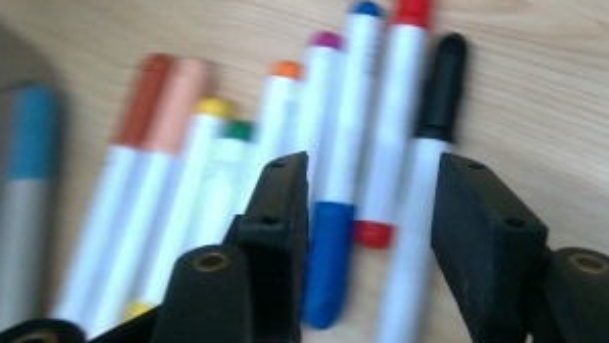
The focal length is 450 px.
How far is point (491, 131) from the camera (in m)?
0.180
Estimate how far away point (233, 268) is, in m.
0.071
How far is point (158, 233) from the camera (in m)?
0.187
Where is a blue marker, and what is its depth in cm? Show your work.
Position in the image: (348, 115)
Edge pixels: (318, 328), (361, 2)
Size in pixels = √((361 − 318)² + (328 − 2)²) = 329 px
Actual size ≈ 13.4 cm
Distance from the camera = focal length × actual size / size in pixels = 450 × 13.4 / 329 = 18.3 cm
